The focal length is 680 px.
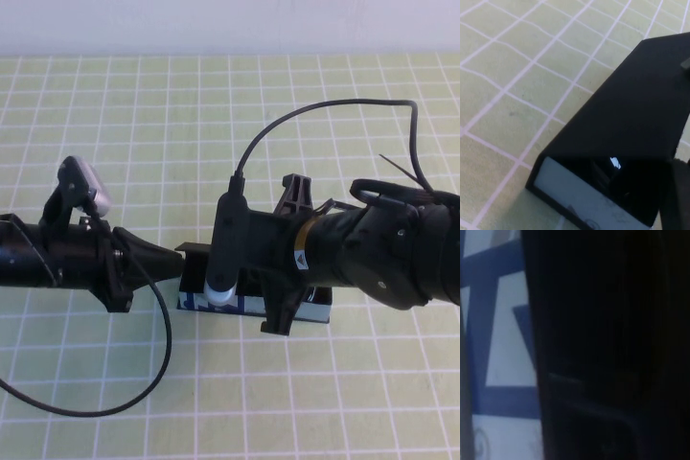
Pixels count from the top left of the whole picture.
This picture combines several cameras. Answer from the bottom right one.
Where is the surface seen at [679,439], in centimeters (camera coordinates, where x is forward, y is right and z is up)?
(15.1, 2.2, -2.0)

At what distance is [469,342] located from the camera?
0.170 metres

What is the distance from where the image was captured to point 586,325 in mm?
149

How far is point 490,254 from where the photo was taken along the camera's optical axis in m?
0.158

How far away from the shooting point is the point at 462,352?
0.570 ft

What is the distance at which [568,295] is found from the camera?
0.148 meters

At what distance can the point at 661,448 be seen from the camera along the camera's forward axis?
0.486ft

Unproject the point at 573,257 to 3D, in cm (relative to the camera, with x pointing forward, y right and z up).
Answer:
(14.8, 0.0, 1.9)

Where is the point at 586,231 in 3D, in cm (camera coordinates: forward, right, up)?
(14.9, 0.3, 2.5)

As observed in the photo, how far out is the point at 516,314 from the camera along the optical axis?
149mm

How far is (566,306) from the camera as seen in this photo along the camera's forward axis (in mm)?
148

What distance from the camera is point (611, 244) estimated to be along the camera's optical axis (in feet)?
0.497
